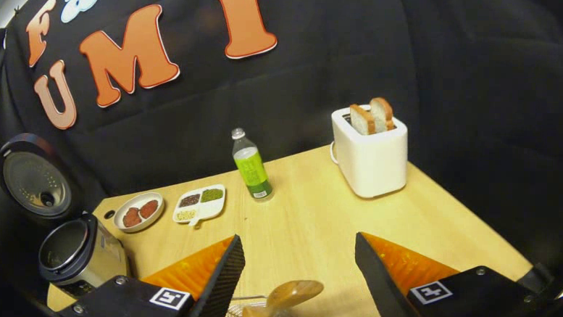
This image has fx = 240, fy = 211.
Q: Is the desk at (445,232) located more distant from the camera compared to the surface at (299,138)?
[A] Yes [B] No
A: B
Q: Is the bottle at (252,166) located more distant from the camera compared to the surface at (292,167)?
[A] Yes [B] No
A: B
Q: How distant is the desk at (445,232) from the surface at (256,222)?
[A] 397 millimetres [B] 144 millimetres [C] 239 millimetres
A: A
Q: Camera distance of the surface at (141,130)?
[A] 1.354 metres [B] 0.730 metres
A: B
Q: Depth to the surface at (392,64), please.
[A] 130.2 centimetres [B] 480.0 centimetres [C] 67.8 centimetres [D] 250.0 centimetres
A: C
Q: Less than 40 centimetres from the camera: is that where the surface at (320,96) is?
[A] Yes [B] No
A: B
